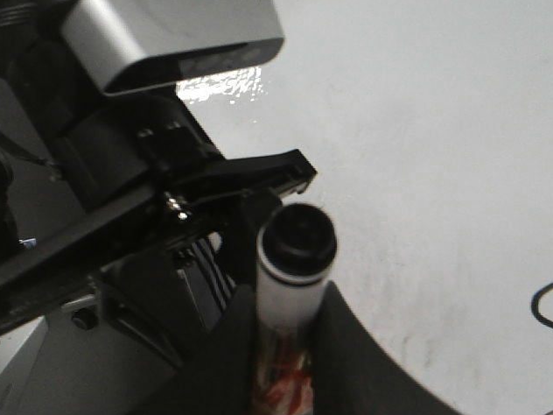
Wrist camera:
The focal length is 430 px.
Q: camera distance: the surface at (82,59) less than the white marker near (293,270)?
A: Nope
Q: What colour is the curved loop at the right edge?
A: The loop is black.
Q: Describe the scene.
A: A dark mechanical gripper reaches in from the left over a pale, smooth surface. A white cylinder with a black end and some red lower down, which looks like a marker, is at the gripper. Part of a dark curved loop shows at the right edge.
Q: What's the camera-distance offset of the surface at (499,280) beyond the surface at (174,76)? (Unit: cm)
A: 9.6
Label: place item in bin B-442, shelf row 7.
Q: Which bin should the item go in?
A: Bin B-442
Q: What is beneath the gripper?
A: A pale, smooth surface
